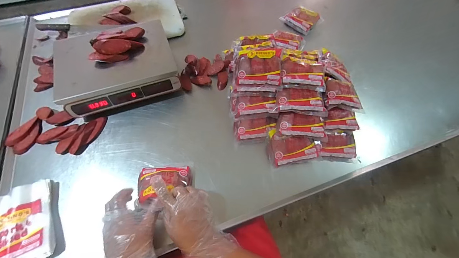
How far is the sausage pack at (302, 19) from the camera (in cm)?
86.9
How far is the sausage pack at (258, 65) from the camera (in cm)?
57.4
